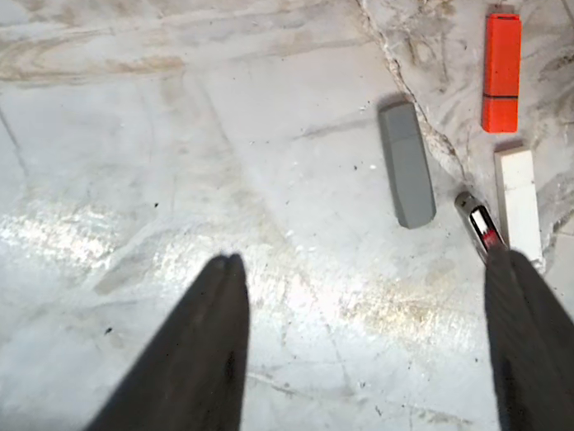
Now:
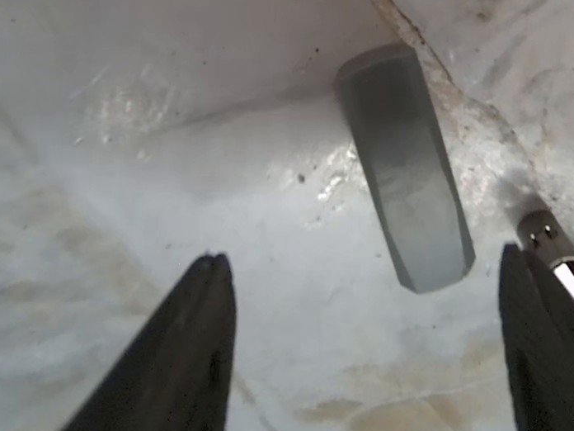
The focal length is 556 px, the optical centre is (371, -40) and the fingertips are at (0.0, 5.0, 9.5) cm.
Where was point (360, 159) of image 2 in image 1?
[385, 159]
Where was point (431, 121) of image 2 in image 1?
[419, 141]
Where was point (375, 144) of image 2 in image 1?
[393, 152]
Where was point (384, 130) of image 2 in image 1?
[398, 144]
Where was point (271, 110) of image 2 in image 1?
[345, 131]
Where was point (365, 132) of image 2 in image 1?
[389, 145]
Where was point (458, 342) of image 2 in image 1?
[424, 267]
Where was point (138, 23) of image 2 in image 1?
[290, 83]
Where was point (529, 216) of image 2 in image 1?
[460, 194]
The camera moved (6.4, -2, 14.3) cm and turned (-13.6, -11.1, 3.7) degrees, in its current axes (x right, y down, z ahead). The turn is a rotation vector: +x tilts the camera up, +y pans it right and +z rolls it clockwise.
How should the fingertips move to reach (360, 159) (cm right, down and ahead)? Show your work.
In image 1: (385, 159)
Lens distortion: small, but non-square pixels can throw off triangulation
Estimated depth ≈ 12.4 cm
Right of the camera ≈ -0.3 cm
Down from the camera ≈ 4.1 cm
Offset = (right, down, depth) - fingertips = (-0.3, 4.1, 12.4) - (0.0, 5.0, 9.5) = (-0.3, -0.9, 2.9) cm
Between the fingers? no
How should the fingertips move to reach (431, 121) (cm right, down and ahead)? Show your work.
In image 1: (419, 141)
Lens distortion: small, but non-square pixels can throw off triangulation
Estimated depth ≈ 12.1 cm
Right of the camera ≈ 1.3 cm
Down from the camera ≈ 3.3 cm
Offset = (right, down, depth) - fingertips = (1.3, 3.3, 12.1) - (0.0, 5.0, 9.5) = (1.3, -1.7, 2.6) cm
Between the fingers? no
